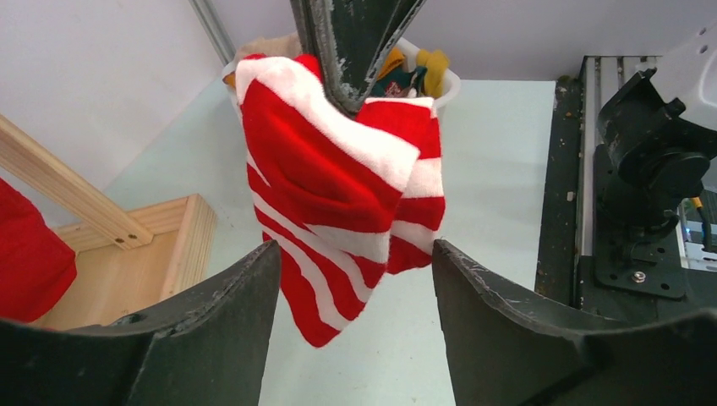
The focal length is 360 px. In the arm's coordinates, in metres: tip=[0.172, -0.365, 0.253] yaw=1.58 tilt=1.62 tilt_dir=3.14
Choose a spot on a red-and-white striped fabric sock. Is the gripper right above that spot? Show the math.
Red-and-white striped fabric sock: pixel (347, 186)
Going straight down, the gripper lands at: (356, 247)
Error right in the image ≈ 0.006 m (as if seen from straight overhead; perspective puts the point's pixel left of the landing spot)
Error up in the image ≈ -0.001 m
Image right, in the arm's axes = (cos(yaw), sin(yaw)) = (cos(1.58), sin(1.58)) = (-0.009, 1.000)
Image up, in the arm's axes = (-sin(yaw), cos(yaw)) = (-1.000, -0.009)
Move = error right × image right + error up × image up = 0.006 × (-0.009, 1.000) + (-0.001) × (-1.000, -0.009) = (0.001, 0.006) m
New position = tip + move = (0.172, -0.365) + (0.001, 0.006) = (0.173, -0.359) m
Distance to move = √(0.001² + 0.006²) = 0.006 m
Lined up (within 0.02 m)? 0.006 < 0.02, so yes
